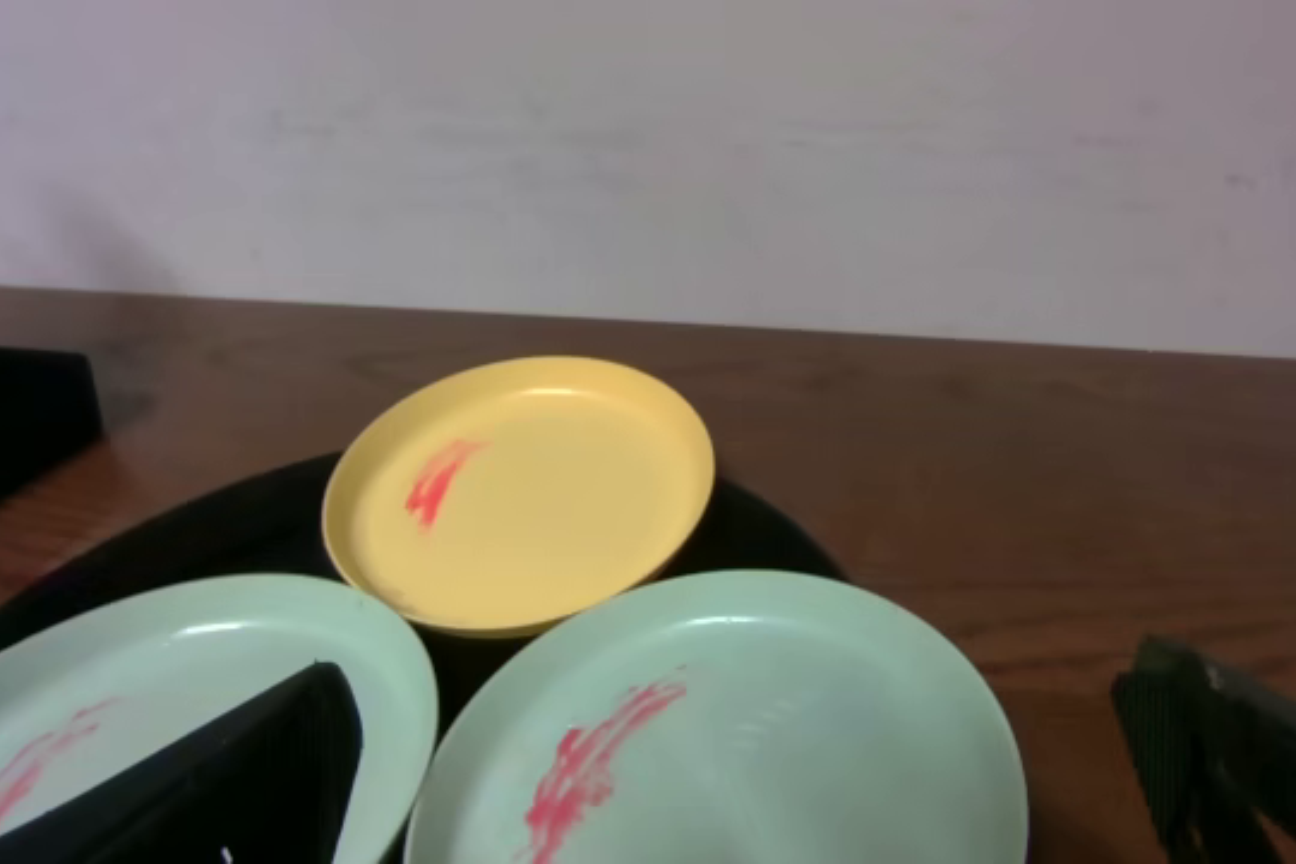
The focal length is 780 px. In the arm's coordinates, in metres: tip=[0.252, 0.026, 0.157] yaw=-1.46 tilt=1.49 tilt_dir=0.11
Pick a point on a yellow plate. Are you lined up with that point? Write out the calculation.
Yellow plate: at (519, 490)
Spot straight below the gripper: below the image
Error right in the image ≈ -0.100 m
Error up in the image ≈ 0.259 m
Image right, in the arm's axes = (cos(yaw), sin(yaw)) = (cos(-1.46), sin(-1.46)) = (0.111, -0.994)
Image up, in the arm's axes = (-sin(yaw), cos(yaw)) = (0.994, 0.111)
Move = error right * image right + error up * image up = -0.100 * (0.111, -0.994) + 0.259 * (0.994, 0.111) = (0.246, 0.128) m
Goal = tip + move = (0.252, 0.026) + (0.246, 0.128) = (0.498, 0.154) m
Distance to move = sqrt(0.246^2 + 0.128^2) = 0.277 m
Lined up (within 0.02 m)? 0.277 >= 0.02, so no
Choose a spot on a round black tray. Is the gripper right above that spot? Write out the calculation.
Round black tray: at (248, 529)
Spot straight below the gripper: below the image
Error right in the image ≈ -0.228 m
Error up in the image ≈ 0.237 m
Image right, in the arm's axes = (cos(yaw), sin(yaw)) = (cos(-1.46), sin(-1.46)) = (0.111, -0.994)
Image up, in the arm's axes = (-sin(yaw), cos(yaw)) = (0.994, 0.111)
Move = error right * image right + error up * image up = -0.228 * (0.111, -0.994) + 0.237 * (0.994, 0.111) = (0.210, 0.253) m
Goal = tip + move = (0.252, 0.026) + (0.210, 0.253) = (0.462, 0.279) m
Distance to move = sqrt(0.210^2 + 0.253^2) = 0.329 m
Lined up (within 0.02 m)? 0.329 >= 0.02, so no
